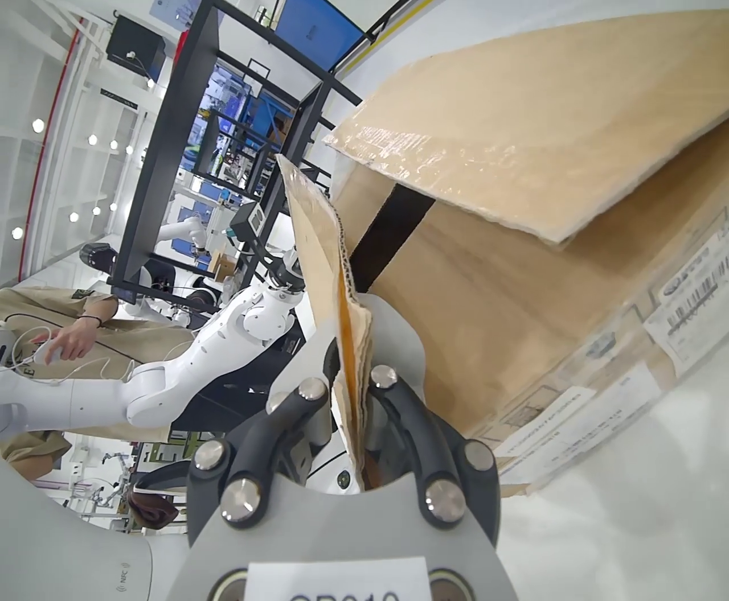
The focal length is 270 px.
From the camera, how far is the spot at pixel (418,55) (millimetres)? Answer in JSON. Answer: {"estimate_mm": 2005}
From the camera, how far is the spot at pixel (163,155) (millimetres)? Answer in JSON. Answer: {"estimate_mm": 716}
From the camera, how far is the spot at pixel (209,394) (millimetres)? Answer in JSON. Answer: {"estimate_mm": 803}
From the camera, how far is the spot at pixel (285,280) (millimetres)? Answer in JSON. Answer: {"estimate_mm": 446}
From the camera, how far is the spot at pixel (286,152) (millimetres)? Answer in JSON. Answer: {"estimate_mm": 1046}
